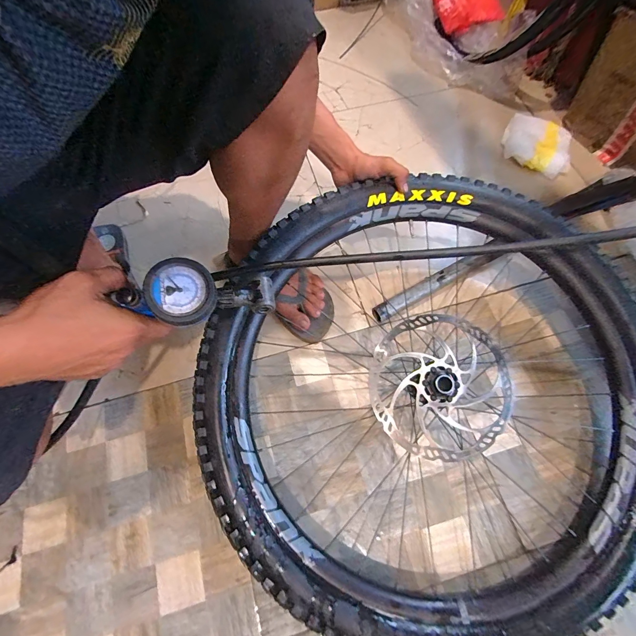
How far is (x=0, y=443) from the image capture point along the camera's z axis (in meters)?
0.308

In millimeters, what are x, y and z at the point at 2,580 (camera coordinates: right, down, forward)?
(-467, 389, 478)

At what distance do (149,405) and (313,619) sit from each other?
40.2cm

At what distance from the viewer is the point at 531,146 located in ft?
2.359

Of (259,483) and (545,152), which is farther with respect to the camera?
(545,152)

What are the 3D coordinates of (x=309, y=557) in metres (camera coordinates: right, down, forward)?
(-0.012, 0.314, 0.424)

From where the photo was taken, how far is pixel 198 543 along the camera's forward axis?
1.611ft

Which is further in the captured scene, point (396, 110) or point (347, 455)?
point (396, 110)

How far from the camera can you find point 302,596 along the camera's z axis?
40.2 centimetres

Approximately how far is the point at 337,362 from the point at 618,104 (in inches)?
32.07

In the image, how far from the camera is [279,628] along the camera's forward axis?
17.83 inches

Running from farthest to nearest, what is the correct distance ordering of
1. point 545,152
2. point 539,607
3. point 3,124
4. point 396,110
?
point 396,110 > point 545,152 > point 539,607 > point 3,124

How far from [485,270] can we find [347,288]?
276mm

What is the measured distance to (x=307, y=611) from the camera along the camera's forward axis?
397 mm

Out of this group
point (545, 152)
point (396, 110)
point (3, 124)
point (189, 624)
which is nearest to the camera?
point (3, 124)

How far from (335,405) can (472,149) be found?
2.371ft

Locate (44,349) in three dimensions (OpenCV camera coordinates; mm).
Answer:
(-221, 26, 260)

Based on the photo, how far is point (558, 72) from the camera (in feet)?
2.639

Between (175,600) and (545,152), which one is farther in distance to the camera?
(545,152)

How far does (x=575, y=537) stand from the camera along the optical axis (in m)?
0.436

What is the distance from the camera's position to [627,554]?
16.45 inches

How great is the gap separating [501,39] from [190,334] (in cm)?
114.8

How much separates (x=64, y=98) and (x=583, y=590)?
72.8 centimetres
